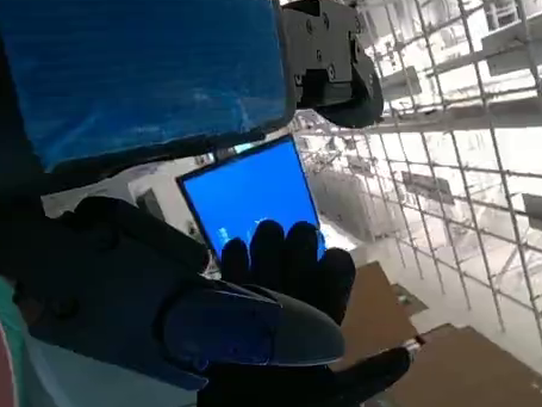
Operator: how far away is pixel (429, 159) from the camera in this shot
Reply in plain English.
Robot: Pixel (429, 159) lies at roughly 4.47 m from the camera.
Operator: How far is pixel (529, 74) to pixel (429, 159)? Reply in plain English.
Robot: The estimated distance from pixel (429, 159) to pixel (529, 74) is 1.53 m.
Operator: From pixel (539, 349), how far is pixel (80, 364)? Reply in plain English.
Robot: Straight-line distance, pixel (539, 349) to pixel (80, 364): 3.59 m.
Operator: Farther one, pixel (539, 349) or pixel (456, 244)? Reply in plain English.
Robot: Comparing how far pixel (539, 349) and pixel (456, 244) are from the camera, the farther is pixel (456, 244).
